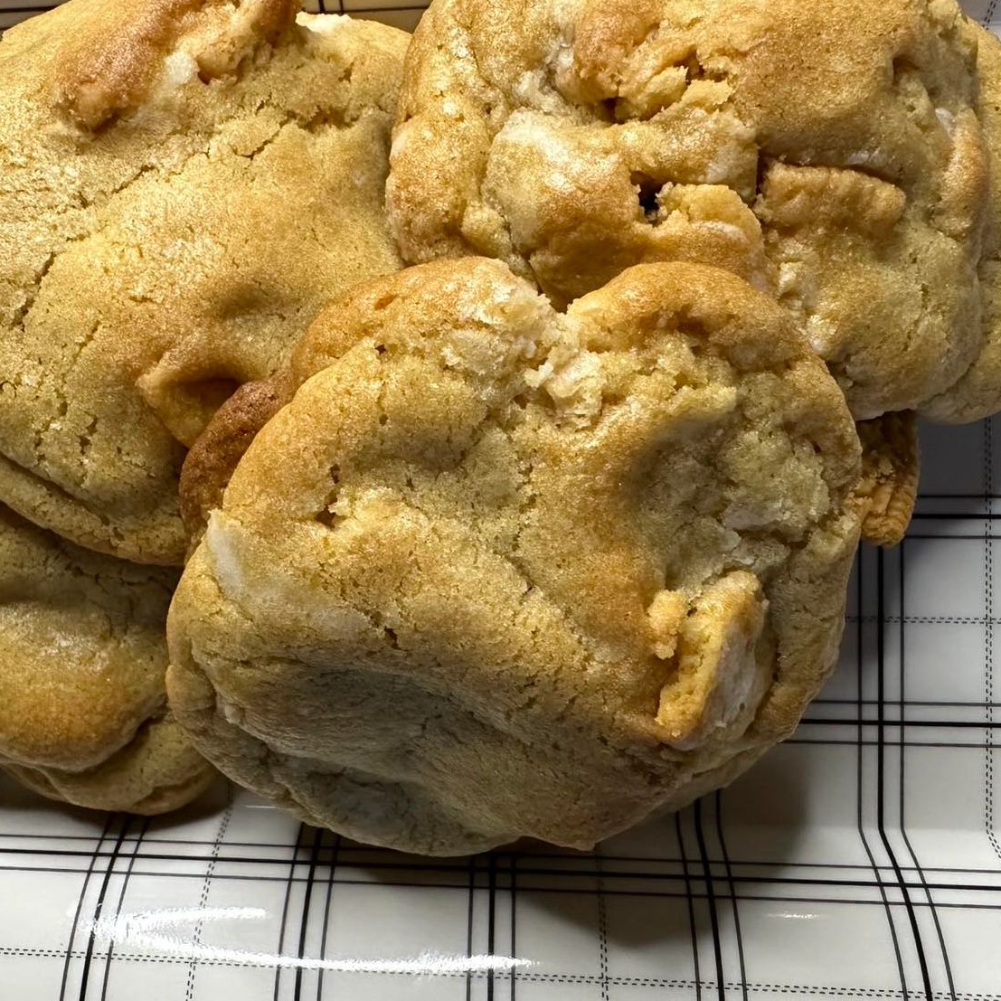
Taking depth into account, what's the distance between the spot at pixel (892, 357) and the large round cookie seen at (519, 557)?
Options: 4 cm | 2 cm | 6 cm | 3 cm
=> 6 cm
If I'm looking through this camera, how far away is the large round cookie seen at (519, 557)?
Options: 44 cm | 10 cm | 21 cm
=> 21 cm
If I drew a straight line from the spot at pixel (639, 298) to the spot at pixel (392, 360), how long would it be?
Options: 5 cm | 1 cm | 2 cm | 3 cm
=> 3 cm
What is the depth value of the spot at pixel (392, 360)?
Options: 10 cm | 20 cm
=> 20 cm
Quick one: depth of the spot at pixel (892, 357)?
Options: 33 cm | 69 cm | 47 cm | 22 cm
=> 22 cm
